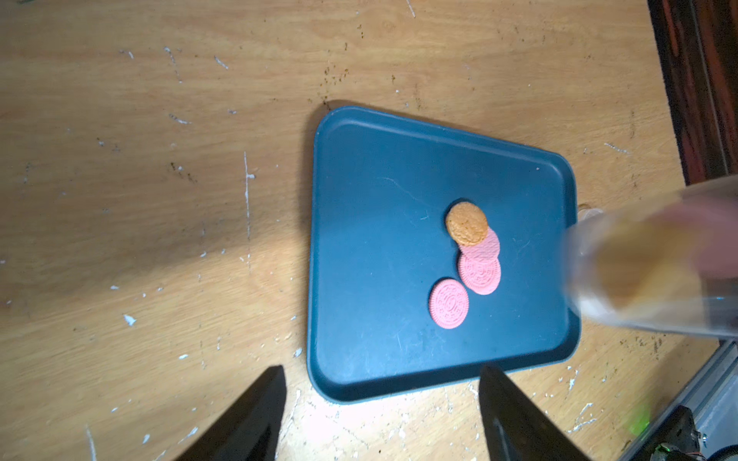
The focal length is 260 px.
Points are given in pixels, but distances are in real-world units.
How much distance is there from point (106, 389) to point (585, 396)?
459 mm

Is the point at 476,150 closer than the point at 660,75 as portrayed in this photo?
Yes

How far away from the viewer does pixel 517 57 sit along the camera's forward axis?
1.001 feet

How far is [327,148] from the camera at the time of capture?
0.698 ft

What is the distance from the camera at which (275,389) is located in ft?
0.284

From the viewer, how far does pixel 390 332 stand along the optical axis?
0.224m

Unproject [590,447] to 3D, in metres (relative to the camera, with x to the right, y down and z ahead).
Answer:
(0.260, 0.245, 0.315)

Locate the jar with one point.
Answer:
(647,271)

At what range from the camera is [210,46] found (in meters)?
0.188

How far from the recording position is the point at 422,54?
25.6 cm

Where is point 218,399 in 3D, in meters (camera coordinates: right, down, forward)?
(-0.110, 0.107, 0.178)

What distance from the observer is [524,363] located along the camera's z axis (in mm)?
273

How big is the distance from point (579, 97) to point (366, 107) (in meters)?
0.310

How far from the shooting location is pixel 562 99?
1.088ft

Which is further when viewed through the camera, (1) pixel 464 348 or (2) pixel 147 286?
(1) pixel 464 348

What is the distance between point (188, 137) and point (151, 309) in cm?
11.0

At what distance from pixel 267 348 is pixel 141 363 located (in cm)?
7.4

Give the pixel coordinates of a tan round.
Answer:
[466, 222]

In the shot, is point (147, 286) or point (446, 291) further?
point (446, 291)
